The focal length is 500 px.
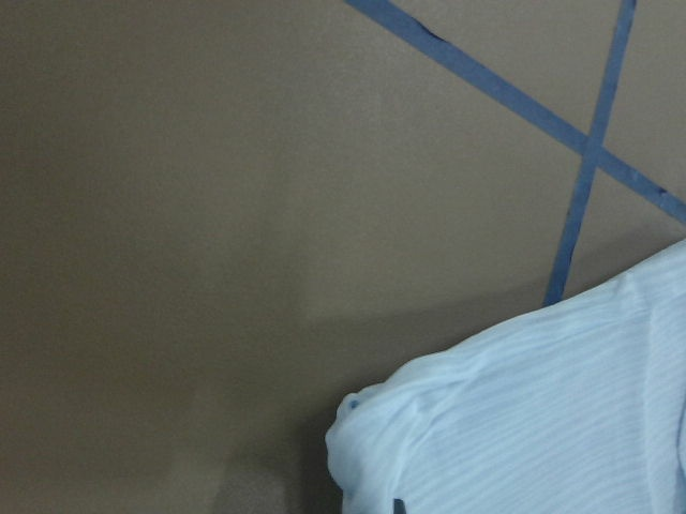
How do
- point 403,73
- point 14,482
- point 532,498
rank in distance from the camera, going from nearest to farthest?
point 14,482 < point 403,73 < point 532,498

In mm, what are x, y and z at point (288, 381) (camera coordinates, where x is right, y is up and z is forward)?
(-18, -39, 160)

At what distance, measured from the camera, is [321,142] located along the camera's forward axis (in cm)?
16.4

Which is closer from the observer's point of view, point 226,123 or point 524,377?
point 226,123

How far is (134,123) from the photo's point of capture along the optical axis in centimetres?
14.1

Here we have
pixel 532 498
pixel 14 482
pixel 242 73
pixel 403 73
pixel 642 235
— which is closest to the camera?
pixel 14 482

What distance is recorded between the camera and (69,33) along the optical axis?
0.134 m

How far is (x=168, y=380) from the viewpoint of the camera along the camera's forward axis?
14.5 centimetres

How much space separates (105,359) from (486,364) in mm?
128

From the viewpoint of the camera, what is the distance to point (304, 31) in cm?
16.1

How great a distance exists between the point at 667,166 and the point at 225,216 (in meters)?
0.215

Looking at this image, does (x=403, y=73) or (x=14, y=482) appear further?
(x=403, y=73)

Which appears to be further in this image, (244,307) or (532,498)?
(532,498)

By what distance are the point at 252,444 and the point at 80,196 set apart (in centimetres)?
8.9

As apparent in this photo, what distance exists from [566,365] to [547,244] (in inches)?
1.99

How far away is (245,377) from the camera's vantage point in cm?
15.5

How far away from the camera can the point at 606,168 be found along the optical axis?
0.221m

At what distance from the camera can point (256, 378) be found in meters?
0.156

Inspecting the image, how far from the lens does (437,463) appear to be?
176mm

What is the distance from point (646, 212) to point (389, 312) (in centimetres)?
14.5

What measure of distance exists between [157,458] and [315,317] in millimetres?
62

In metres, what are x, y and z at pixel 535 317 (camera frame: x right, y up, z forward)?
(0.075, -0.023, 0.195)

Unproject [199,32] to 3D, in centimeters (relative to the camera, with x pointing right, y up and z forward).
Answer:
(-4.3, 6.8, 14.8)
